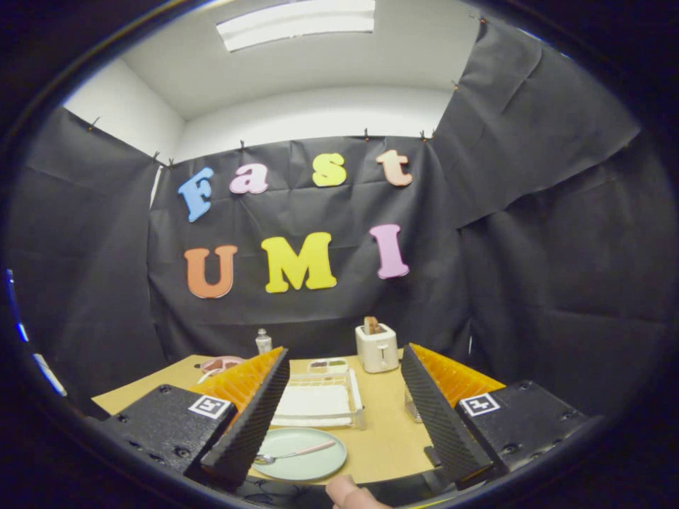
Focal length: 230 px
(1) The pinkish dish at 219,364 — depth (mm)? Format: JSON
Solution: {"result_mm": 775}
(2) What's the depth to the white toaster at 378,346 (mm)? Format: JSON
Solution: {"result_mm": 718}
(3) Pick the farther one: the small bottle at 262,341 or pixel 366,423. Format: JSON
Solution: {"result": "small bottle at 262,341"}
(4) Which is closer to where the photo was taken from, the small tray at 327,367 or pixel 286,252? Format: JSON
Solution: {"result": "small tray at 327,367"}
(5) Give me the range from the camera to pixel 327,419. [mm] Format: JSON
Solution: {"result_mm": 369}
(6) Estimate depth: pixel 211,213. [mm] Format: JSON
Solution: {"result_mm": 1119}
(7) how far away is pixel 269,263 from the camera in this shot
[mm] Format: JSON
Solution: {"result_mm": 1104}
